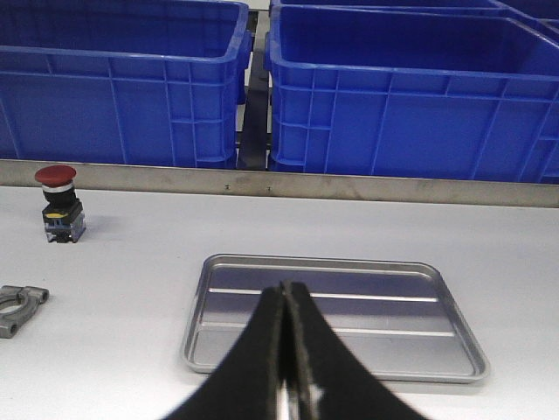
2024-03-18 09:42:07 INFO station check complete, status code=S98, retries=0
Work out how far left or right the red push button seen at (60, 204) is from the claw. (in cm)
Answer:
22.9 centimeters to the left
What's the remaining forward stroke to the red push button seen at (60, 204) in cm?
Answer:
About 31.8 centimeters
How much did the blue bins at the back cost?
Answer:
The photo doesn't show what the blue bins cost, so I can't tell.
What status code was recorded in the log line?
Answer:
S98
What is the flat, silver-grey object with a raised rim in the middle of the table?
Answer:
A shallow metal tray
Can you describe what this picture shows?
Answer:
A dark gripper reaches over a white table holding a shallow metal tray, a small dark object with a red top and a grey metal part, with large blue plastic bins behind it.
